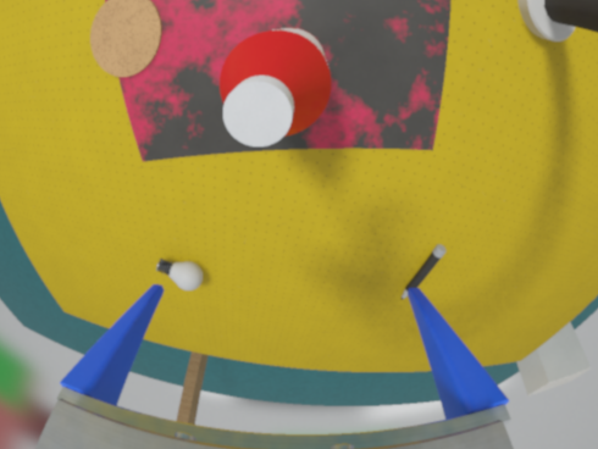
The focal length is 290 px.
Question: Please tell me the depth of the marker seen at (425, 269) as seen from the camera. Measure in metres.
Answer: roughly 0.441m

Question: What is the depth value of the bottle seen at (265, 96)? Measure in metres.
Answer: roughly 0.110m

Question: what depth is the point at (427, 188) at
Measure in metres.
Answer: roughly 0.359m

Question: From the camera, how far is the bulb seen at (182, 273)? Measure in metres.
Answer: roughly 0.438m

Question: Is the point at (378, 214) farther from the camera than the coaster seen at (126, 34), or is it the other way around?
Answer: the point at (378, 214)

